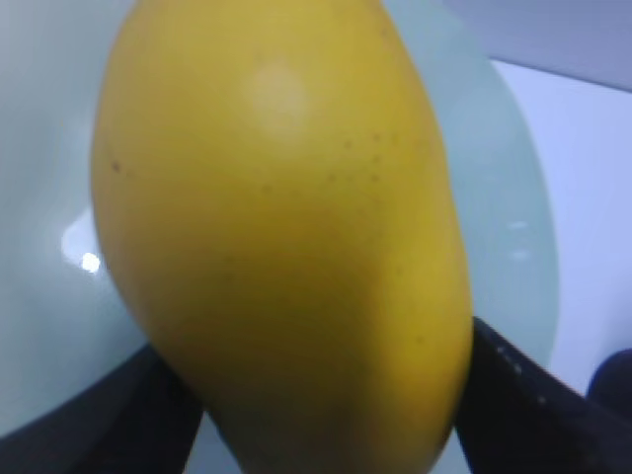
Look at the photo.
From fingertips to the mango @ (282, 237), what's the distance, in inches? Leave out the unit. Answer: 2.4
